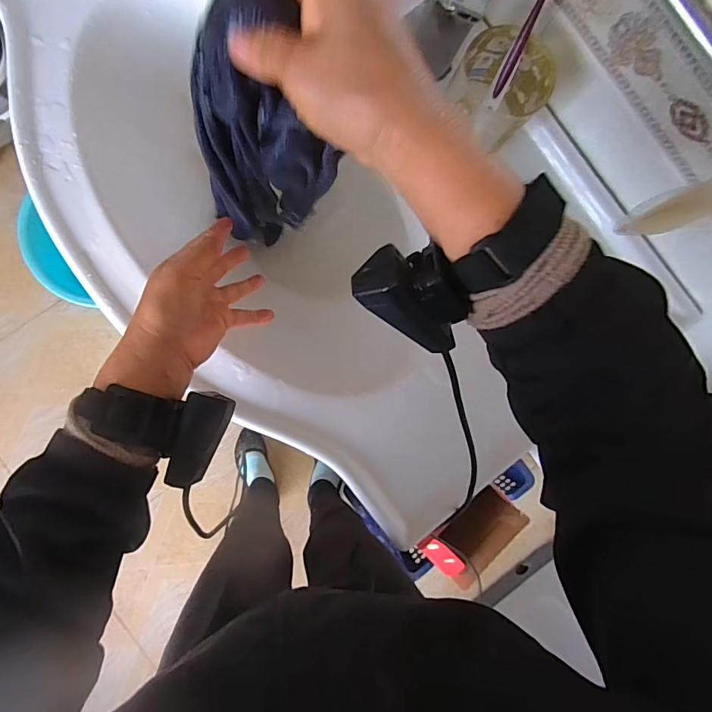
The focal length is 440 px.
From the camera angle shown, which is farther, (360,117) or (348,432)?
(348,432)

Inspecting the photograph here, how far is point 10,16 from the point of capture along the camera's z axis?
16.32 inches

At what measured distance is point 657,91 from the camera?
1.248 ft

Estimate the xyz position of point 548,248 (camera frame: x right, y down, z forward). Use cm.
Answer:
(8.9, -5.0, 20.7)

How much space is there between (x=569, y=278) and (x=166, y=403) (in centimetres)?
26.7

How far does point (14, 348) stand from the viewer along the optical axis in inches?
45.59

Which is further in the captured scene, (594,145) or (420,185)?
(594,145)

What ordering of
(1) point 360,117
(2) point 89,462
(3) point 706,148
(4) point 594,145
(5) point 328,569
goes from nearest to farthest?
(1) point 360,117 → (2) point 89,462 → (3) point 706,148 → (4) point 594,145 → (5) point 328,569

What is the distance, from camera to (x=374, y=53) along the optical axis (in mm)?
178

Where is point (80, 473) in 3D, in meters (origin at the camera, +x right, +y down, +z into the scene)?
(-0.175, 0.074, 0.270)

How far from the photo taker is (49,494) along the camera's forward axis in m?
0.258

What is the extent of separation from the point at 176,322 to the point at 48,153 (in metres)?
0.280

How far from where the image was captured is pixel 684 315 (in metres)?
0.496

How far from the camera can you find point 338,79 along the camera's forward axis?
0.595ft

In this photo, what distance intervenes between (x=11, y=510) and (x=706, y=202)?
1.687 ft

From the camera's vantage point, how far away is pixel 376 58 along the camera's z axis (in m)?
0.179

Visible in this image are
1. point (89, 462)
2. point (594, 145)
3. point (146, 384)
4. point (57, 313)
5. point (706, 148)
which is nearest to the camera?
point (89, 462)

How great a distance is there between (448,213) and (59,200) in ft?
1.369

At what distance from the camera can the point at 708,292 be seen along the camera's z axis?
0.480 metres

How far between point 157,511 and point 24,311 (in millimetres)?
672

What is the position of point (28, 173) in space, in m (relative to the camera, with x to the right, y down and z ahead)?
(-0.335, -0.185, 0.421)

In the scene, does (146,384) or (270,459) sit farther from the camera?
(270,459)

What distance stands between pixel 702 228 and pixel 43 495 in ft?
1.916
